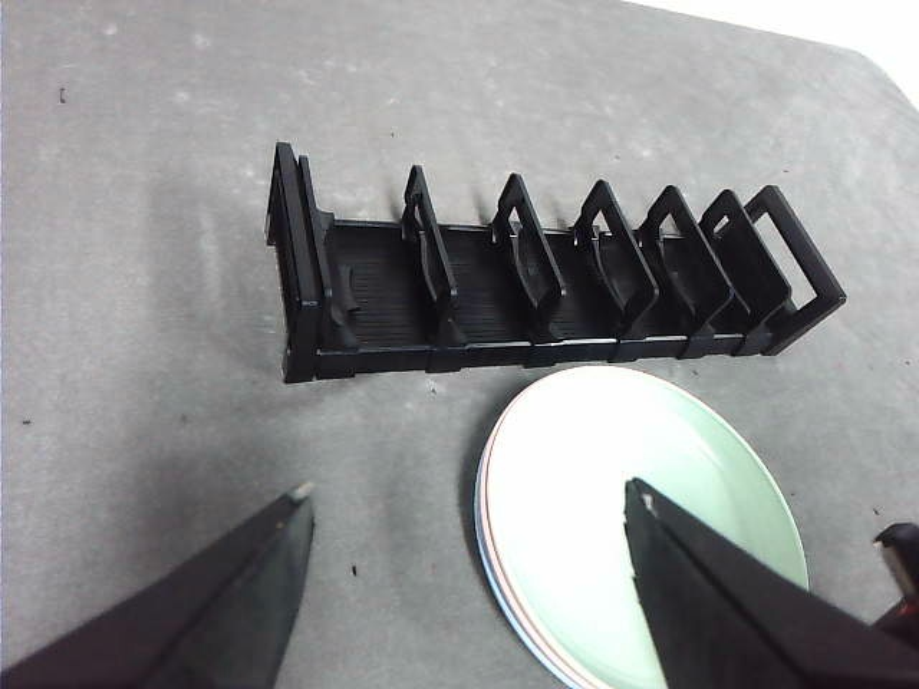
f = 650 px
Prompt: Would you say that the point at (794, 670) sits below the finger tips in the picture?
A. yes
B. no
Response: A.

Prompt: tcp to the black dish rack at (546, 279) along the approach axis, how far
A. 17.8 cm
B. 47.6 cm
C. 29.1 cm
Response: C.

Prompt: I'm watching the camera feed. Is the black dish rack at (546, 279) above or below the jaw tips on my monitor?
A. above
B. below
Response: A.

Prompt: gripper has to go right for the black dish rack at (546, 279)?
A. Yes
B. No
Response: A.

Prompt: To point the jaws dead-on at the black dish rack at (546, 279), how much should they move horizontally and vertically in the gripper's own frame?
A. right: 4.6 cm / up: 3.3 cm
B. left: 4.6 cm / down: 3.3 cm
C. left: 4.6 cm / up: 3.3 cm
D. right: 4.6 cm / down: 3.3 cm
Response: D.

